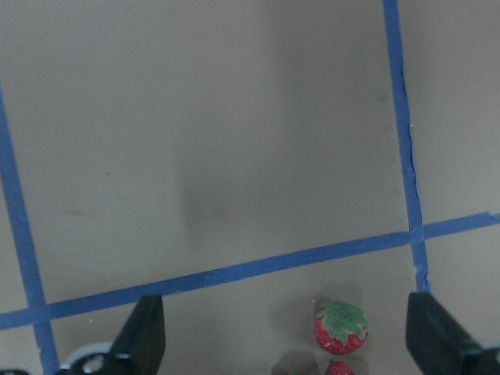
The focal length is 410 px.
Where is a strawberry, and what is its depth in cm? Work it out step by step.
Position in the image: (341, 323)
Opposite edges: (315, 324), (367, 332)
Size in the image = √((367 − 315)² + (332 − 324)²) = 53 px
Real size ≈ 3.1 cm
Distance from the camera = focal length × real size ÷ size in the image = 410 × 3.1 ÷ 53 = 24.0 cm
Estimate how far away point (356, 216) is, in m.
0.260
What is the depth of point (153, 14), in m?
0.231
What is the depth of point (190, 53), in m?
0.236
